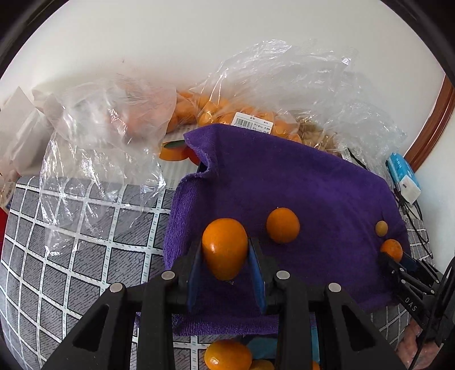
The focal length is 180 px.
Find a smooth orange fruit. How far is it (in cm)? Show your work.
Position in the image: (225, 239)
Edge pixels: (202, 249), (247, 249)
Size in pixels = 247 - 202 = 45 px
Actual size ≈ 2.8 cm
Distance = focal length · actual size / size in pixels = 180 · 2.8 / 45 = 11.2 cm
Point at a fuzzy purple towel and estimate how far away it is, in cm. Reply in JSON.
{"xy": [256, 172], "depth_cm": 20.6}
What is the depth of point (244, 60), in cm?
20.1
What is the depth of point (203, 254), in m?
0.107
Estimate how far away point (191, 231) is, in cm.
12.3
